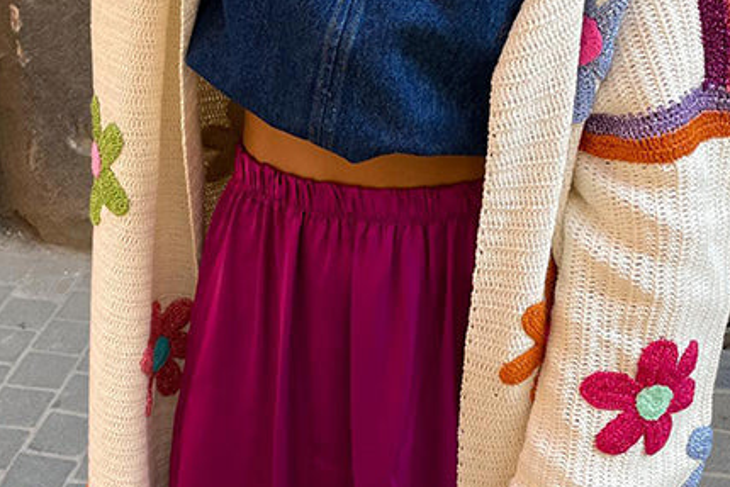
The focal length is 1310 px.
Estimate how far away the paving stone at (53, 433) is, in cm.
335.0
